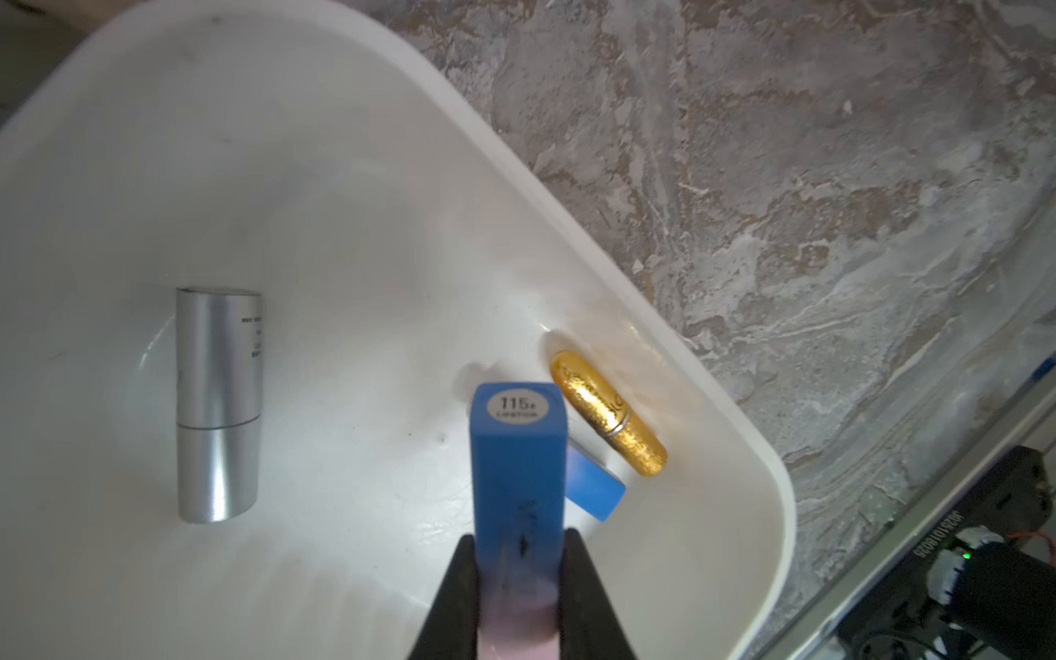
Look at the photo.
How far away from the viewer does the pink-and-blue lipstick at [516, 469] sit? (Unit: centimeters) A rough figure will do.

Somewhere near 7 centimeters.

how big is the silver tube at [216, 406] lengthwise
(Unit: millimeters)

It comes to about 81 millimeters.

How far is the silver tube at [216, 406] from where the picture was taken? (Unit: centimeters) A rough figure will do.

The depth is 13 centimeters.

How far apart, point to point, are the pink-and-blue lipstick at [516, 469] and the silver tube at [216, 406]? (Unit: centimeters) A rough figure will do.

Somewhere around 13 centimeters.

